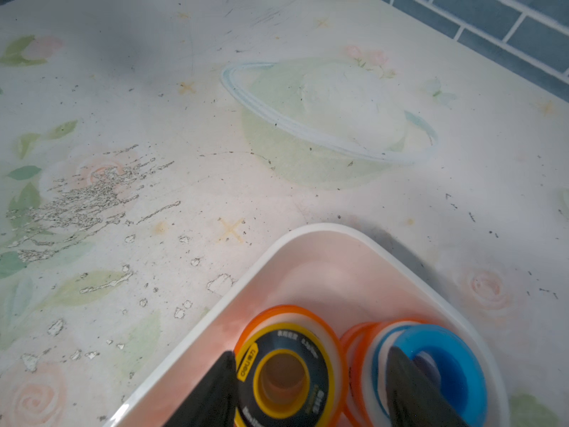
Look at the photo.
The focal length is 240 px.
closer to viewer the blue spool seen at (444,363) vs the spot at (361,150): blue spool seen at (444,363)
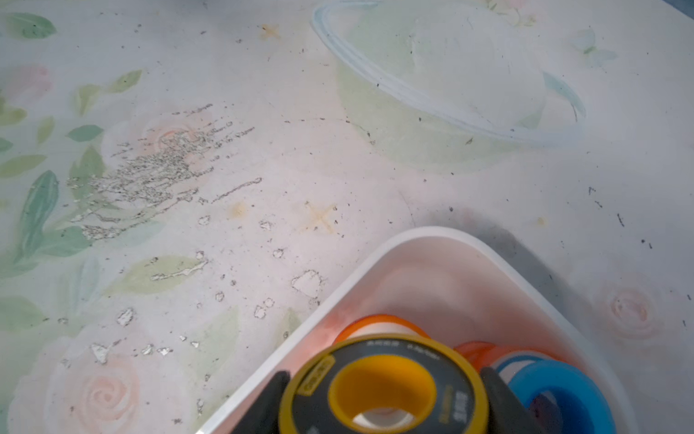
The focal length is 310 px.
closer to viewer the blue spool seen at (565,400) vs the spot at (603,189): blue spool seen at (565,400)
